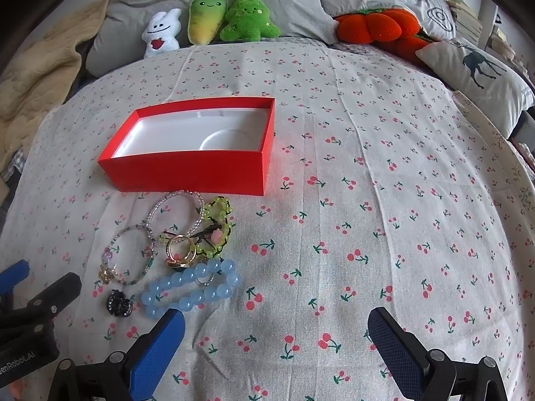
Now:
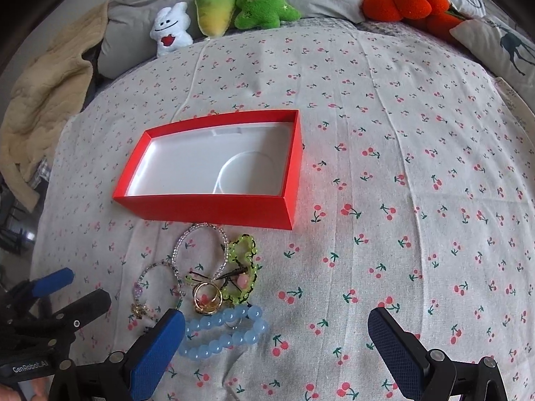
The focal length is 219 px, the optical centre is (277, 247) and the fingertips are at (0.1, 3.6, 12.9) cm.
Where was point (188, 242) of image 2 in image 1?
[163, 207]
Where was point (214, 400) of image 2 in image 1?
[183, 365]
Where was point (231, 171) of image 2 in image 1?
[211, 144]
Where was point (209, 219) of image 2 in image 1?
[186, 187]
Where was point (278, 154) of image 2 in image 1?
[255, 132]
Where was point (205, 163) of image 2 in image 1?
[188, 137]
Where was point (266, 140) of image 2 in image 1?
[245, 121]
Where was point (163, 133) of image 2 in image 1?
[151, 113]
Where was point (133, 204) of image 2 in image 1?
[115, 170]
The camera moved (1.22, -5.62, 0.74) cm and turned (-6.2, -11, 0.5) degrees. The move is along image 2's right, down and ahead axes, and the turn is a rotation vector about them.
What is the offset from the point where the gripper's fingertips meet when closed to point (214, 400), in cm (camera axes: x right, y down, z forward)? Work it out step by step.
Same point in image 1: (183, 365)
Lens distortion: too large to triangulate
Depth ≈ 14.4 cm
Right of the camera ≈ -5.3 cm
Down from the camera ≈ 12.7 cm
Offset = (right, down, depth) - fingertips = (-5.3, 12.7, 14.4) - (0.1, 3.6, 12.9) = (-5.4, 9.1, 1.5) cm
Is that point where the fingertips would close? no
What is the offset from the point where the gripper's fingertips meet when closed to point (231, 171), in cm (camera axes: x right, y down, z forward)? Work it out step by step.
Same point in image 1: (211, 144)
Lens distortion: too large to triangulate
Depth ≈ 18.0 cm
Right of the camera ≈ -4.0 cm
Down from the camera ≈ -6.6 cm
Offset = (right, down, depth) - fingertips = (-4.0, -6.6, 18.0) - (0.1, 3.6, 12.9) = (-4.1, -10.2, 5.1) cm
Is that point where the fingertips would close? no
